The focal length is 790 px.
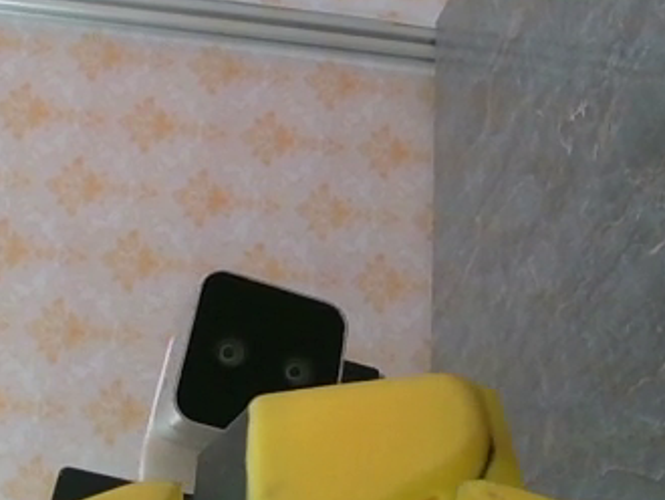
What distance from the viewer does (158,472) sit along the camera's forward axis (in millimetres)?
200

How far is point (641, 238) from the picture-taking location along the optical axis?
0.384 meters

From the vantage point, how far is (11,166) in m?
0.762

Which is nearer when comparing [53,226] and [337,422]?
[337,422]

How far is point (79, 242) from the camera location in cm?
75.6

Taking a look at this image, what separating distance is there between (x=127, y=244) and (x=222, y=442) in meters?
0.651

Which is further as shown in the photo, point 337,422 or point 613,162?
point 613,162

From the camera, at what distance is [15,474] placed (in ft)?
2.306

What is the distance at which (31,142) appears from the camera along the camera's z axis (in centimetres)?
77.0

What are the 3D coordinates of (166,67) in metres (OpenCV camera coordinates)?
(-0.173, -0.189, 0.808)

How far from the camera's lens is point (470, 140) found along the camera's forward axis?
0.652 metres

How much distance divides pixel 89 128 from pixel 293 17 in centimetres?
23.8

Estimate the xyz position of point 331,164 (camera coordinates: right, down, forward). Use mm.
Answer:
(-1, -89, 814)

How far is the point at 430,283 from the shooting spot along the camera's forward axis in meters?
0.803

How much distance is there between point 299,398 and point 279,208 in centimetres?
67.5

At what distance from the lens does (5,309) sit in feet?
2.402

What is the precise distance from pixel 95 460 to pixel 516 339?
40.8cm

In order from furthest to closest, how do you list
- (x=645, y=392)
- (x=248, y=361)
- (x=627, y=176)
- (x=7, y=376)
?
(x=7, y=376), (x=627, y=176), (x=645, y=392), (x=248, y=361)

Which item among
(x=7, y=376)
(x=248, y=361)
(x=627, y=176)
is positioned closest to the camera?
(x=248, y=361)

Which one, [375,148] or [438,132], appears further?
[375,148]

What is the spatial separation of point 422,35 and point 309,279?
286mm

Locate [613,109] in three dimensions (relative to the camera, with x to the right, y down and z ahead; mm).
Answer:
(150, -75, 420)
